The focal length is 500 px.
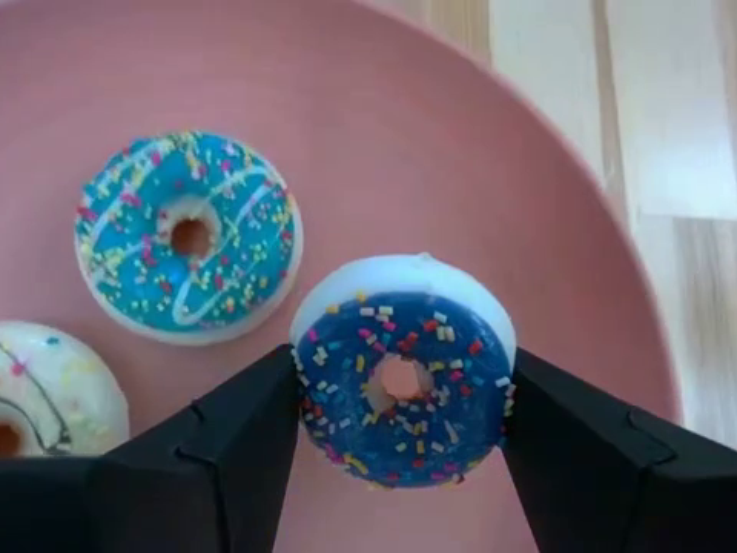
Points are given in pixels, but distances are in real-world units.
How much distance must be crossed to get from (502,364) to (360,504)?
0.078 m

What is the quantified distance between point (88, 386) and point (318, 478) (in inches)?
2.63

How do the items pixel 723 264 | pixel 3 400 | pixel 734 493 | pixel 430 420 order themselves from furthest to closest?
pixel 723 264
pixel 3 400
pixel 430 420
pixel 734 493

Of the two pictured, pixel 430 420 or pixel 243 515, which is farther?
pixel 430 420

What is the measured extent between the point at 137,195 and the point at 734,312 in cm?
18.3

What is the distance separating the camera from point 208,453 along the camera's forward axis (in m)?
0.060

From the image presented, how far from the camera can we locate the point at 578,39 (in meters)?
0.178

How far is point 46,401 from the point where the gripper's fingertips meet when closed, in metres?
0.086

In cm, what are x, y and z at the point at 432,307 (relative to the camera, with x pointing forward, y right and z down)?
(8.7, 1.1, 0.6)

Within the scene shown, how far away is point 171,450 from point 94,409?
76mm

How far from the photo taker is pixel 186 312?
0.115 meters

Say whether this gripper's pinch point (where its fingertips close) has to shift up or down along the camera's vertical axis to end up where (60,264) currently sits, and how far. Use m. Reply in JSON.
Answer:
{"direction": "up", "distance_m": 0.024}

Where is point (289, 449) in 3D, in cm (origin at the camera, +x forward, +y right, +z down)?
(9.2, -1.5, 3.2)

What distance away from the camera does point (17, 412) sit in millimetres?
116

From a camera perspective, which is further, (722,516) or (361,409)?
(361,409)

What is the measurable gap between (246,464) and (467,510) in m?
0.101

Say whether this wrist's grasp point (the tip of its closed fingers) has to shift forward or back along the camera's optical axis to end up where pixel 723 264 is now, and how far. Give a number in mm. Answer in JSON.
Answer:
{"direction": "forward", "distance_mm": 59}

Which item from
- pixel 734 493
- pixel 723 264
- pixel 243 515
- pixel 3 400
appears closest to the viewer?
pixel 734 493

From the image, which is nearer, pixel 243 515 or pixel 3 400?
pixel 243 515

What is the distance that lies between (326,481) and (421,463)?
0.187 feet

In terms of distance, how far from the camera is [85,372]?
123 millimetres

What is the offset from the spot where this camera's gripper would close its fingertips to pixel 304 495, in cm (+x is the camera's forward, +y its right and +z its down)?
(3.0, -2.5, 4.2)

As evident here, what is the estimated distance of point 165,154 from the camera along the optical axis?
0.115 metres

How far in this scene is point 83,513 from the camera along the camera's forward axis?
0.034m

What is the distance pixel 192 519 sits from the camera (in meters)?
0.051

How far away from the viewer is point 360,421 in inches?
3.71

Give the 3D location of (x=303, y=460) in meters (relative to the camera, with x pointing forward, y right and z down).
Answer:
(0.142, -0.019, 0.053)
